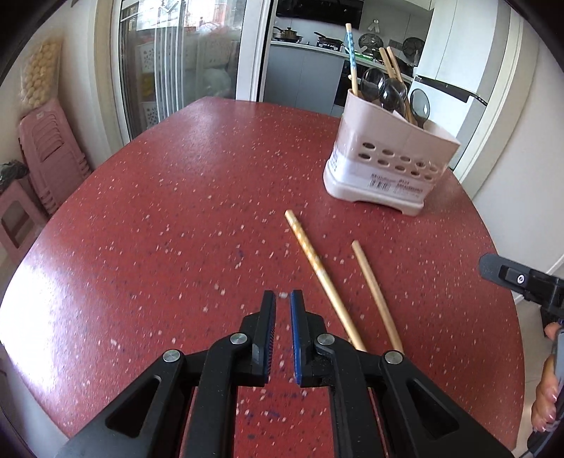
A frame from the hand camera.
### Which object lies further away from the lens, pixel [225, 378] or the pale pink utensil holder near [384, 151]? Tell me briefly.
The pale pink utensil holder near [384, 151] is further.

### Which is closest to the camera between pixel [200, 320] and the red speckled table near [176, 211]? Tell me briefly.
Pixel [200, 320] is closer.

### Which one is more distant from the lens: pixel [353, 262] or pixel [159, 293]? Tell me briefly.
It's pixel [353, 262].

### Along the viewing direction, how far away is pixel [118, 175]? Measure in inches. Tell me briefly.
I'd say 10.0 inches.

